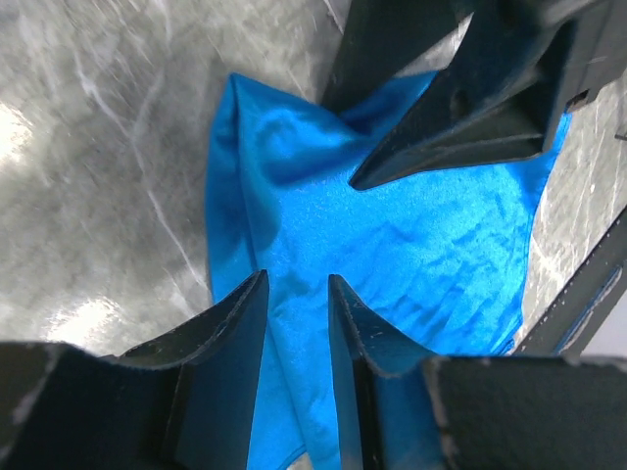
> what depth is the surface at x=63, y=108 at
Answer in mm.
about 140 mm
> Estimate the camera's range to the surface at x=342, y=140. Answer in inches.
about 7.7 in
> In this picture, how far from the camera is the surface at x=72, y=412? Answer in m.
about 0.035 m
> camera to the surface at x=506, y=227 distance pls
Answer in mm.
about 301 mm
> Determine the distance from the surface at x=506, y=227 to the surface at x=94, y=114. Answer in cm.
about 28.6 cm
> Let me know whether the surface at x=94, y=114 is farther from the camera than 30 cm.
no
